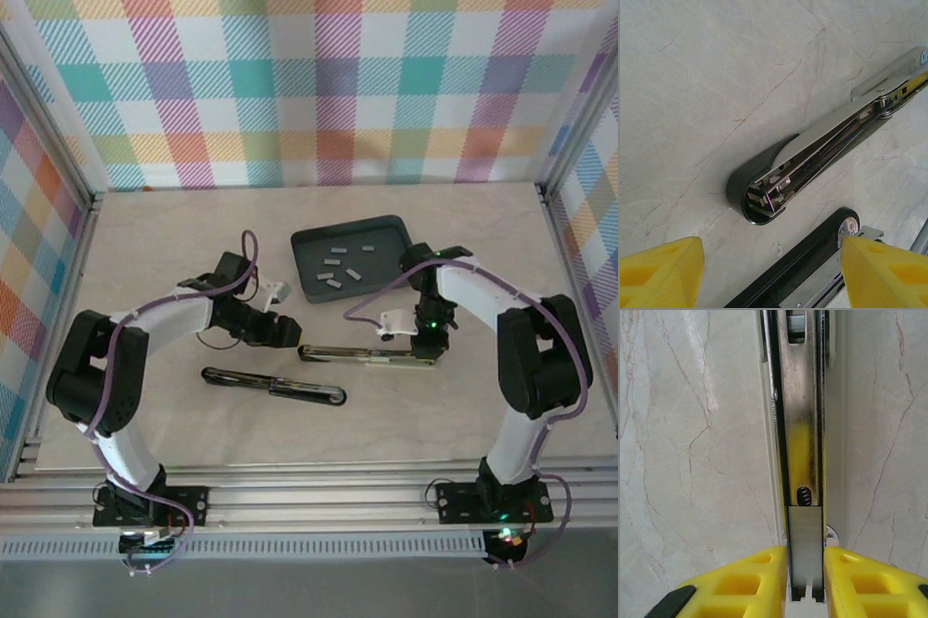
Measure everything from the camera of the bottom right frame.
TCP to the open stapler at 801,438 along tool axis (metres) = 0.007
